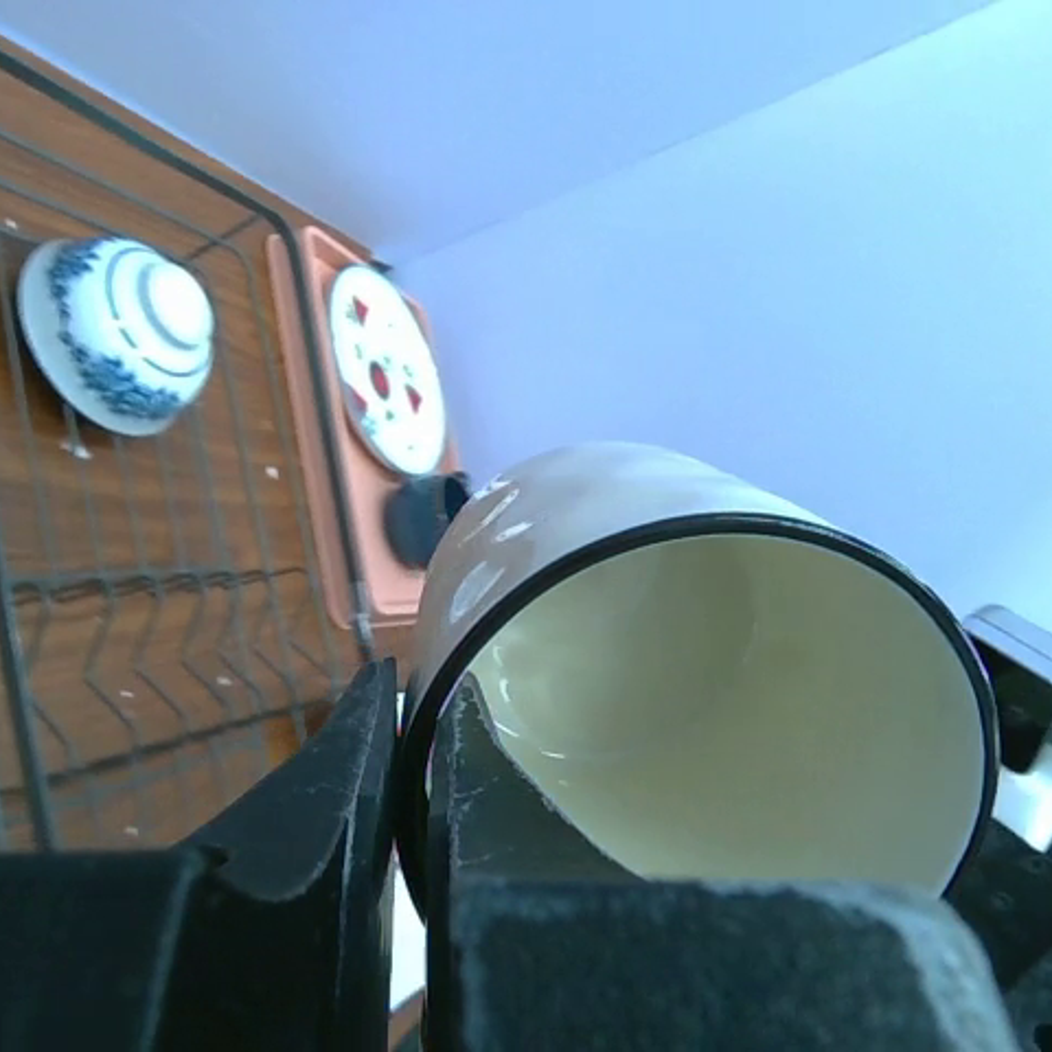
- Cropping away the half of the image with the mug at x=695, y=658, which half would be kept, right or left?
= left
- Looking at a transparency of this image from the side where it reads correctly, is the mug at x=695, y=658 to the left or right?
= right
